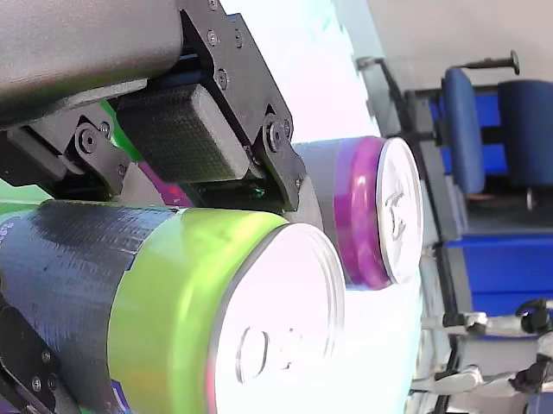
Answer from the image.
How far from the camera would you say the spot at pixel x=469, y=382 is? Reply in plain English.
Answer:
Its depth is about 2.12 m.
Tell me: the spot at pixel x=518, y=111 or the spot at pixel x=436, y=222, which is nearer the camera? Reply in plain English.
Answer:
The spot at pixel x=518, y=111 is closer to the camera.
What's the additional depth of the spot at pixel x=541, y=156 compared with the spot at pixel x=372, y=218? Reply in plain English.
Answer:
Around 1.85 m deeper.
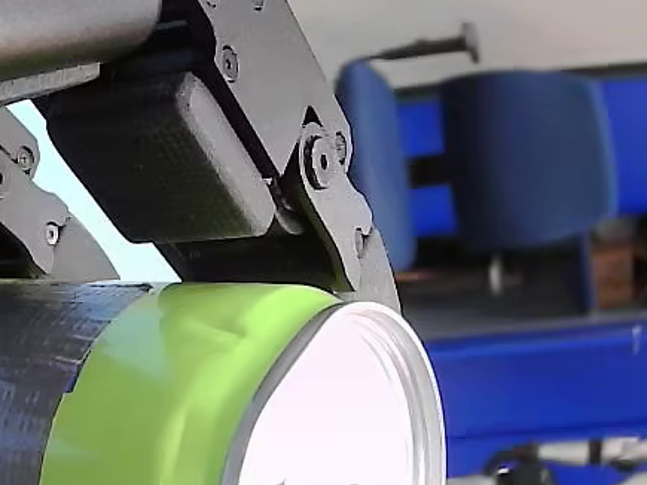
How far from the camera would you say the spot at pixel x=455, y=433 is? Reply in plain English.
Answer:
Its depth is about 3.41 m.
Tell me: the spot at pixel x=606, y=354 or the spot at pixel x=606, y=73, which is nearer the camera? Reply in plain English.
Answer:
The spot at pixel x=606, y=73 is closer to the camera.
